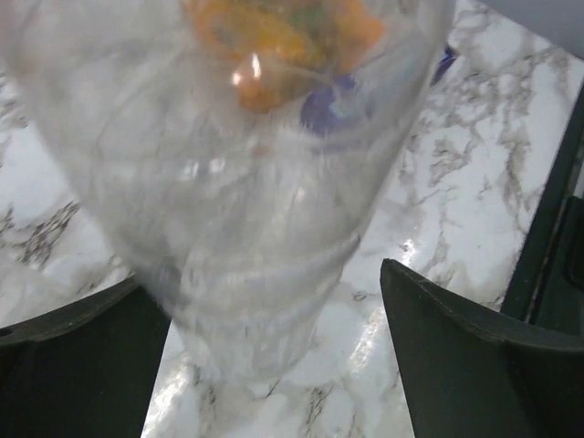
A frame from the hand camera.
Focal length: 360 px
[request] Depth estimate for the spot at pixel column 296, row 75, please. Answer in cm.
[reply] 35.0 cm.
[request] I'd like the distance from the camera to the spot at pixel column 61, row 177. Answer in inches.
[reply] 12.7 in.
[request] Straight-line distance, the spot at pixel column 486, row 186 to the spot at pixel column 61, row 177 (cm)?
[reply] 43.1 cm.
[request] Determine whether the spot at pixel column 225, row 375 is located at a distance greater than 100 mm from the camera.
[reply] Yes.
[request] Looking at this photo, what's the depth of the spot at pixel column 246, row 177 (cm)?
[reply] 33.0 cm.
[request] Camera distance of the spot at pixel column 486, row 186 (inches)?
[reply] 15.5 in.
